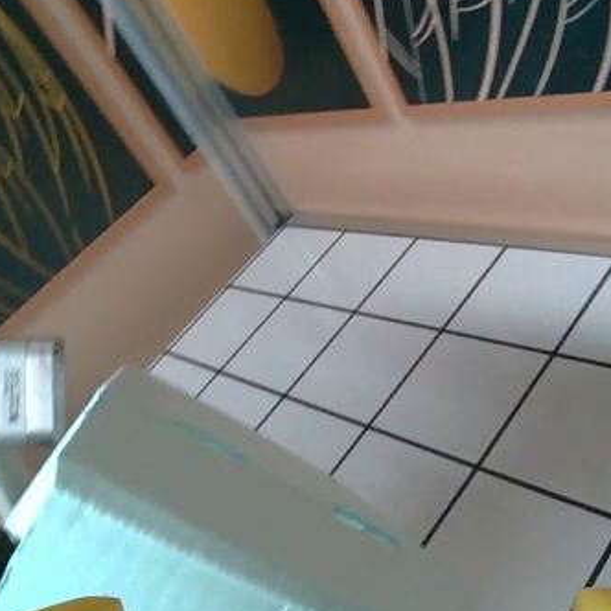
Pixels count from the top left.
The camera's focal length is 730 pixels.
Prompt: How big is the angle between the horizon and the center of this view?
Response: 31°

